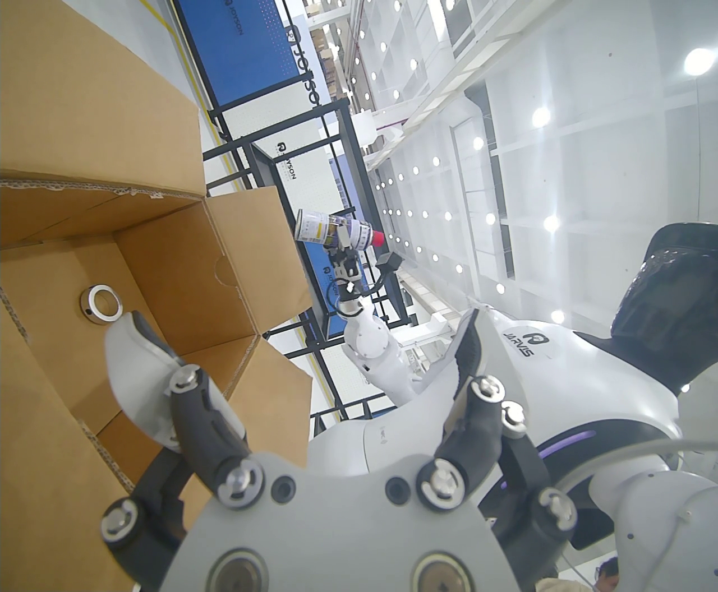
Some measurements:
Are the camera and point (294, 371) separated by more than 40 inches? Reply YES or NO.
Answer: NO
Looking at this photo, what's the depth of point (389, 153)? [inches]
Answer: approx. 273.9 inches
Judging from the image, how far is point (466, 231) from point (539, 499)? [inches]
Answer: approx. 269.2 inches
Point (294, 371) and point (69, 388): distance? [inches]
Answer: approx. 11.2 inches
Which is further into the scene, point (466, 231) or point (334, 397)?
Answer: point (466, 231)
